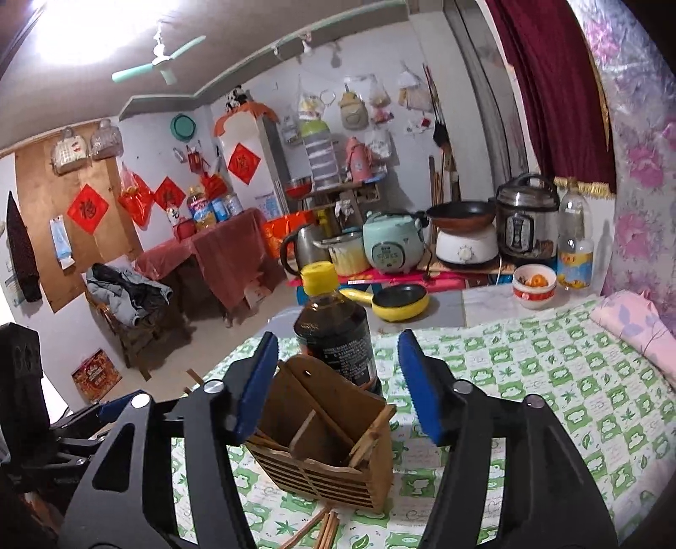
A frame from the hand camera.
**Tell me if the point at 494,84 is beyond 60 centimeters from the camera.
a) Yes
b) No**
a

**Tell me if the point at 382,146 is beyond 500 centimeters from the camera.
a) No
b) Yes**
a

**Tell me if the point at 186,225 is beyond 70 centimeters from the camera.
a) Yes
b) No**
a

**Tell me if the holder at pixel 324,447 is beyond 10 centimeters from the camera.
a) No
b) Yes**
b

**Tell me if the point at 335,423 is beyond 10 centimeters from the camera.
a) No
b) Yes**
b

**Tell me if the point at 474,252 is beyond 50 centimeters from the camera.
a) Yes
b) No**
a

